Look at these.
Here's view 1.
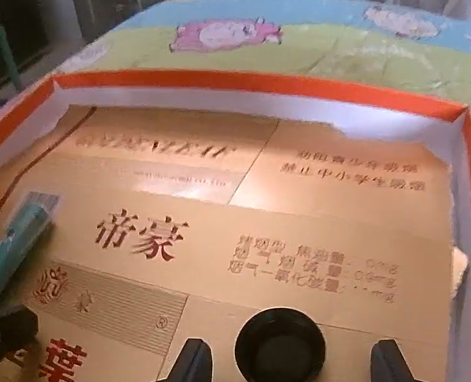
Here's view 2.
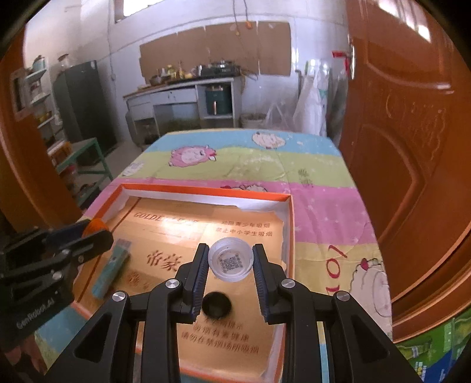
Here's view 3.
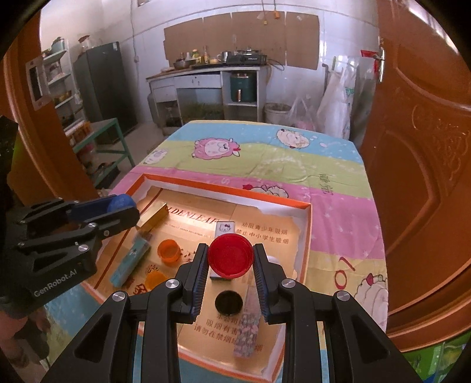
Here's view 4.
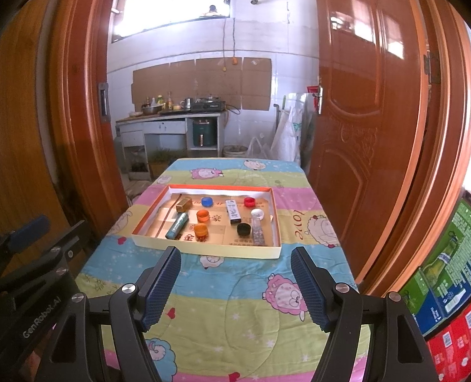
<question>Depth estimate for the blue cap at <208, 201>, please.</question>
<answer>Approx. 49.3 cm.</answer>
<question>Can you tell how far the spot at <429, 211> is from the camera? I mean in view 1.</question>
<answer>Approx. 16.6 cm.</answer>
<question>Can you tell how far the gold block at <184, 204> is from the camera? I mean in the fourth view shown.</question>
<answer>Approx. 45.8 cm.</answer>
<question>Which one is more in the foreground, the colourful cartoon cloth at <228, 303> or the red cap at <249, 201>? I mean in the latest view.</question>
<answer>The colourful cartoon cloth.</answer>
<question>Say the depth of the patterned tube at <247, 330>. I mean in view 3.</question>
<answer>Approx. 14.6 cm.</answer>
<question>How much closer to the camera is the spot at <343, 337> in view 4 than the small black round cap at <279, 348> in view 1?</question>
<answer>8.2 cm.</answer>
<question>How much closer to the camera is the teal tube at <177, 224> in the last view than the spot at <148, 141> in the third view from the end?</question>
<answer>149.9 cm.</answer>
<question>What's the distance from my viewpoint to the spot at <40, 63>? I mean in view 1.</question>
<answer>Approx. 233.8 cm.</answer>
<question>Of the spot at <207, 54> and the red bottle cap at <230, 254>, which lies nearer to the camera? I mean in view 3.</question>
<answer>The red bottle cap at <230, 254>.</answer>
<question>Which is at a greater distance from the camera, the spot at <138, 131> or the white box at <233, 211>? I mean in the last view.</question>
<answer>The spot at <138, 131>.</answer>
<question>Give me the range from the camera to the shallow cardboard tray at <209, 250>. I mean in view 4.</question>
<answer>Approx. 34.1 cm.</answer>
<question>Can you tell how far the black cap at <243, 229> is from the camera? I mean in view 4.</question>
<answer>Approx. 39.9 cm.</answer>
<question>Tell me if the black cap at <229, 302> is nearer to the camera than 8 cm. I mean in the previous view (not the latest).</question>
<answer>No.</answer>
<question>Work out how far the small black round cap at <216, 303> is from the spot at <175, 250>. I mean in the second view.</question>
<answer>Approx. 9.0 cm.</answer>
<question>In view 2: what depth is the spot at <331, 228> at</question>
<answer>Approx. 23.3 cm.</answer>
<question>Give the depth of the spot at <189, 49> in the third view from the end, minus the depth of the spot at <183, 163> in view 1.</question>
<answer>123.9 cm.</answer>
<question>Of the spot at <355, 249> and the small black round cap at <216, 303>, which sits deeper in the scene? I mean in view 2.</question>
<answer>The spot at <355, 249>.</answer>
